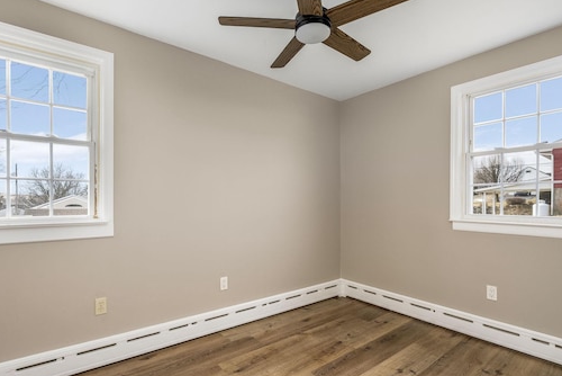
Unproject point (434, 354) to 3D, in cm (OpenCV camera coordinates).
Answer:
(122, 133, 228)

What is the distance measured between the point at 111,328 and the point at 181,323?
54 cm

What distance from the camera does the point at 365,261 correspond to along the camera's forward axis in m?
3.46

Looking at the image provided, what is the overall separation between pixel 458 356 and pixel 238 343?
5.75ft

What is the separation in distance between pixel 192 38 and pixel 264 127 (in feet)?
3.44

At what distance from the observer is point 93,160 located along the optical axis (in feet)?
6.78

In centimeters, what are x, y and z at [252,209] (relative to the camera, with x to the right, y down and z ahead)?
(-30, 23, 290)

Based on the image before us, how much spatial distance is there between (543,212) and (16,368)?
393cm

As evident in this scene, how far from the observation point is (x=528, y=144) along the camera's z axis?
2.50 meters

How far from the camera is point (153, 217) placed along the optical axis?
7.46ft

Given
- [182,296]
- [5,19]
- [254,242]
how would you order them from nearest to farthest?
[5,19] < [182,296] < [254,242]

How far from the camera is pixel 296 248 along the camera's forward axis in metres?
3.27

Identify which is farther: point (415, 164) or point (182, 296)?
point (415, 164)

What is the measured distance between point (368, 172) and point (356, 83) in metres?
1.02

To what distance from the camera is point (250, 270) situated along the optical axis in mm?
2846

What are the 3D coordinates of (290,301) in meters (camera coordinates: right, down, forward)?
(0.10, 1.27, 3.13)

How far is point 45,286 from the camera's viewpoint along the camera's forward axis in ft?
5.86

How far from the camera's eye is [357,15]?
1.64 m

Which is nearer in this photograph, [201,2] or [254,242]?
[201,2]

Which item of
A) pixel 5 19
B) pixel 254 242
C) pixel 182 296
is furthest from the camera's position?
pixel 254 242

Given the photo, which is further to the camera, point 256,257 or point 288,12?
point 256,257

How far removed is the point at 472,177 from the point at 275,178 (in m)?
1.88

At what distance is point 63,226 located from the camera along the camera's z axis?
187cm
